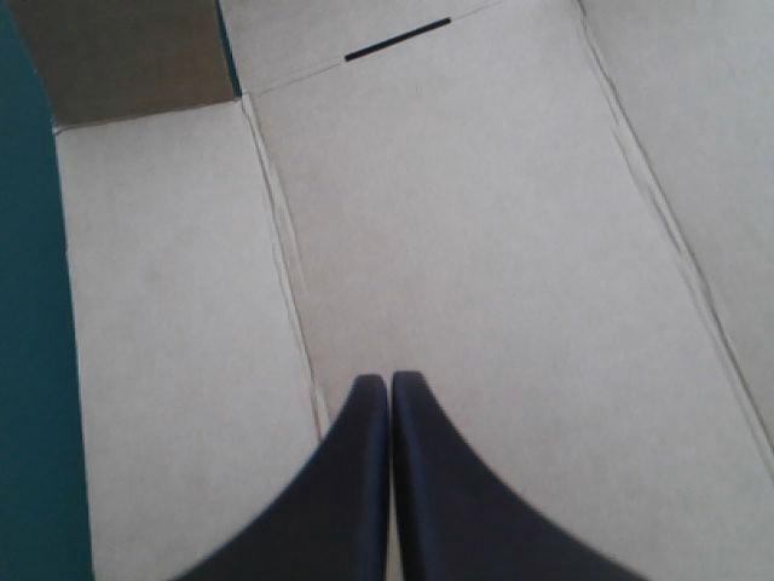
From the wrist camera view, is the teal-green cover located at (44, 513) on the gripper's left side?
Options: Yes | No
Yes

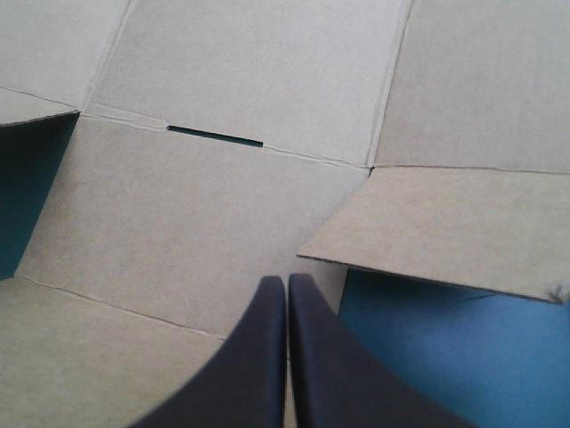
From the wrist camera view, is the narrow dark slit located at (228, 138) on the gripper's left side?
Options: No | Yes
Yes

